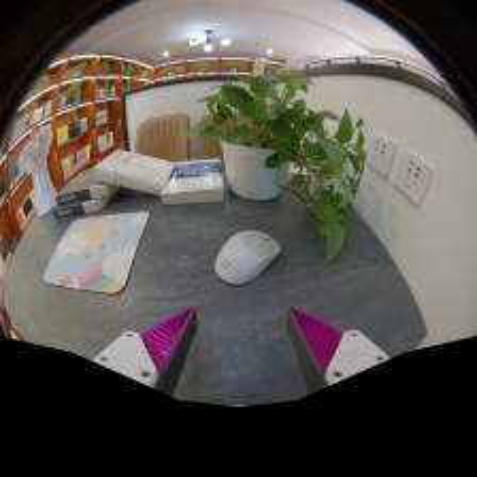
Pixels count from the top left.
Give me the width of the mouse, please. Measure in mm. 62
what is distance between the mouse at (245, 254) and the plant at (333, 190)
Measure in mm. 213
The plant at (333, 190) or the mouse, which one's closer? mouse
